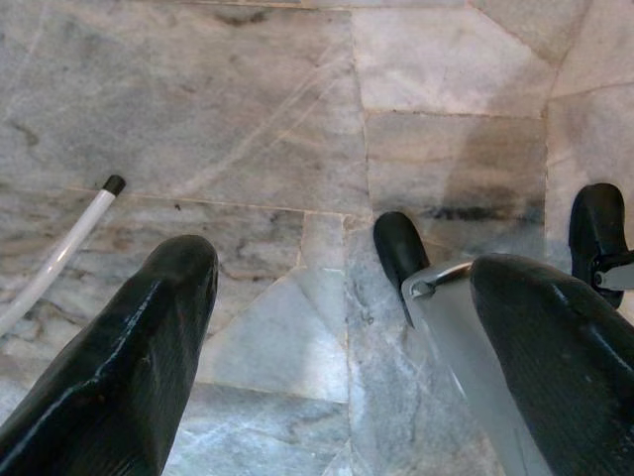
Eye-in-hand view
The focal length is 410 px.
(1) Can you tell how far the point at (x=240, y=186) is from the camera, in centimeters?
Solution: 66.0 centimeters
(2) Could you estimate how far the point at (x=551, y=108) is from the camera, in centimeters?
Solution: 61.4 centimeters
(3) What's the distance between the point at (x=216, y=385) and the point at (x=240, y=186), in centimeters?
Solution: 34.5 centimeters
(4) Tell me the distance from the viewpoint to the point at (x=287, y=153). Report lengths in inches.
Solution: 25.6 inches
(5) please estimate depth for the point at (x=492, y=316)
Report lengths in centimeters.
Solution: 9.2 centimeters
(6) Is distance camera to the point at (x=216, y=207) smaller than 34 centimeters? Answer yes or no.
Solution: No
